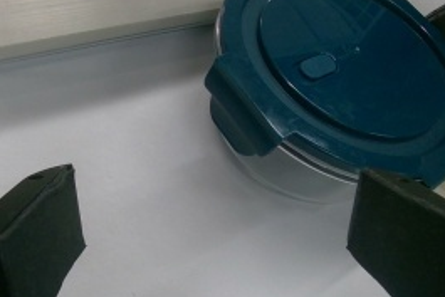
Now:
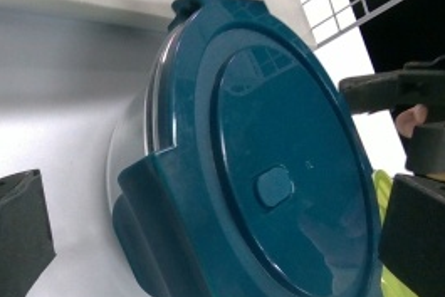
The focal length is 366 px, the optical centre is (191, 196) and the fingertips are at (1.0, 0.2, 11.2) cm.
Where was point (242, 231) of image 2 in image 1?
[289, 91]
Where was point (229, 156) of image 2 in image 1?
[272, 52]
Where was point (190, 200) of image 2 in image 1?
[243, 77]
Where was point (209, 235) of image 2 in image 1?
[259, 93]
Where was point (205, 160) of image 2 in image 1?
[254, 56]
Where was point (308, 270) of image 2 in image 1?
[361, 115]
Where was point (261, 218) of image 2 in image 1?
[306, 85]
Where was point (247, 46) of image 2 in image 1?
out of view
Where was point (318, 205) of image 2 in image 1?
[374, 77]
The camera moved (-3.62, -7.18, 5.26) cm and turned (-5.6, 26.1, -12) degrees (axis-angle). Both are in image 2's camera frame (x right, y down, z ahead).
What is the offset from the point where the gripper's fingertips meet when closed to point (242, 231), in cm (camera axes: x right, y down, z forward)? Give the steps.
Match in image 1: (289, 91)
Lens distortion: small
With the camera's turn undone = (289, 91) rotated by (5.6, -26.1, 12) degrees = (144, 60)
Disparity in y = 60 − 231 = -171 px
Pixels from centre = 60 − 196 = -136 px
Depth = (focal length × move down − pixels from centre × move ahead) ÷ disparity = (366 × (-7.18) − (-136) × 5.26) ÷ (-171) = (-2627.88 − (-715.36)) ÷ (-171) = -1912.52 ÷ (-171) = 11.2 cm
Right of the camera = (x − centre x) × depth ÷ focal length = (242 − 191) × 11.2 ÷ 366 = 1.6 cm
Down from the camera = (y − centre y) × depth ÷ focal length = (231 − 196) × 11.2 ÷ 366 = 1.1 cm
From the fingertips = (right, down, depth) − fingertips = (1.6, 1.1, 11.2) − (1.0, 0.2, 11.2) = (0.6, 0.9, 0.0) cm
Would the fingertips close on that exact spot? yes
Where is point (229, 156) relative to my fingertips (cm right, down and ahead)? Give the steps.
Match in image 1: (272, 52)
Lens distortion: small
With the camera's turn undone = (272, 52) rotated by (5.6, -26.1, 12) degrees = (137, 14)
Disparity in y = 14 − 156 = -142 px
Pixels from centre = 14 − 196 = -182 px
Depth = (focal length × move down − pixels from centre × move ahead) ÷ disparity = (366 × (-7.18) − (-182) × 5.26) ÷ (-142) = (-2627.88 − (-957.32)) ÷ (-142) = -1670.56 ÷ (-142) = 11.8 cm
Right of the camera = (x − centre x) × depth ÷ focal length = (229 − 191) × 11.8 ÷ 366 = 1.2 cm
Down from the camera = (y − centre y) × depth ÷ focal length = (156 − 196) × 11.8 ÷ 366 = -1.3 cm
From the fingertips = (right, down, depth) − fingertips = (1.2, -1.3, 11.8) − (1.0, 0.2, 11.2) = (0.2, -1.5, 0.6) cm
Would the fingertips close on that exact spot? maybe
